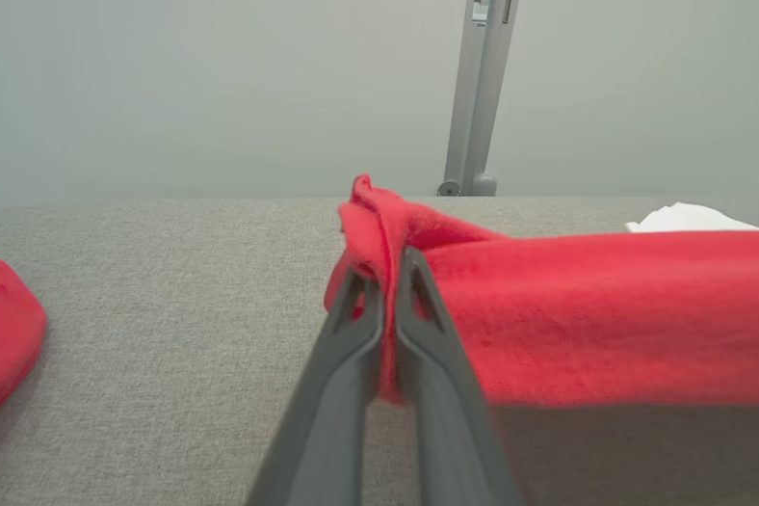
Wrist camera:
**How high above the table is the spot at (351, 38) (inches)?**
2.7 inches

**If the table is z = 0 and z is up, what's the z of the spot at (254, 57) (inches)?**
1.7 inches

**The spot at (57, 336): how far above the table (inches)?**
0.0 inches

